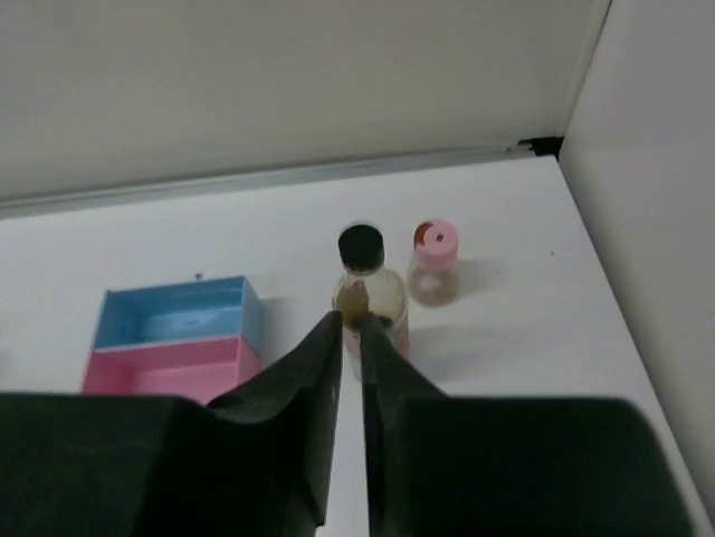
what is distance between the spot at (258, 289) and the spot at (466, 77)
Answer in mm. 390 mm.
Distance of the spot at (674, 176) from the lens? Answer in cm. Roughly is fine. 42 cm.
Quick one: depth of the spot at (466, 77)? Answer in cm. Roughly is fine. 58 cm.
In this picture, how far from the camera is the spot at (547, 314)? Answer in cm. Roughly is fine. 51 cm.
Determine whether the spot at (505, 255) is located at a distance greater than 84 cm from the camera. No.
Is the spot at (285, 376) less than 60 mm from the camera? No.
